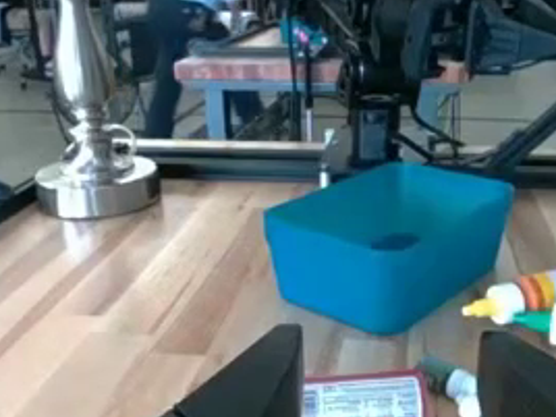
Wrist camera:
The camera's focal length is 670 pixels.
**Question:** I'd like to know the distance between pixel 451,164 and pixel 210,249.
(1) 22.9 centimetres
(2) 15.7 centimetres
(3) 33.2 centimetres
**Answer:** (3) 33.2 centimetres

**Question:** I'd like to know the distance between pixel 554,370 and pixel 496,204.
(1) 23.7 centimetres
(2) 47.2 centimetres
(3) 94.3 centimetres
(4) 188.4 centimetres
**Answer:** (2) 47.2 centimetres

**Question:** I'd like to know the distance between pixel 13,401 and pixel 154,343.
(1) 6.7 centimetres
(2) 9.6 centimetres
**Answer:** (2) 9.6 centimetres

